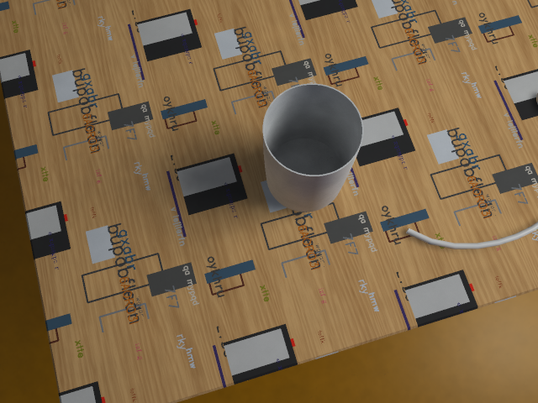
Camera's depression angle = 73 deg
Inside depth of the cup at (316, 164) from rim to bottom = 10.2 centimetres
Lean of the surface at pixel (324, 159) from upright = 90 deg
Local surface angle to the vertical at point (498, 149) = 90 deg
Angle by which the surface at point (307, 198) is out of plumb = 1 deg
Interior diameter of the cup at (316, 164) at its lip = 7.5 centimetres
